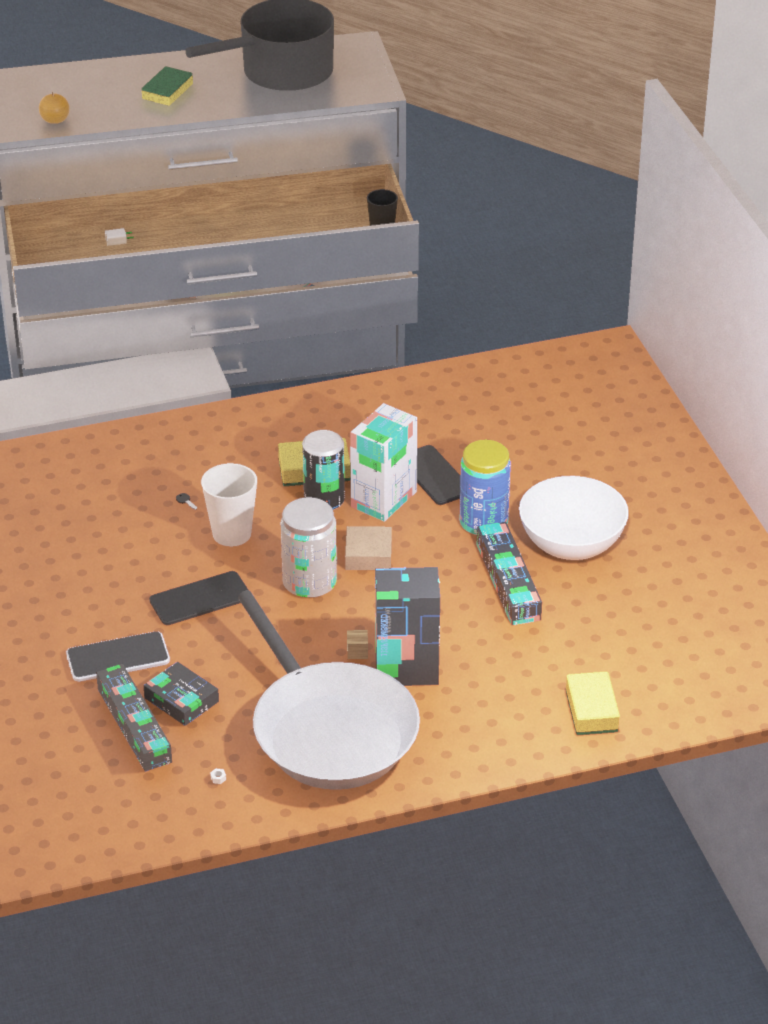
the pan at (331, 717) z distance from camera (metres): 3.65
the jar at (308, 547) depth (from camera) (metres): 3.79
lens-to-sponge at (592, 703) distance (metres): 3.63
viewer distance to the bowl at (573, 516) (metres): 3.99
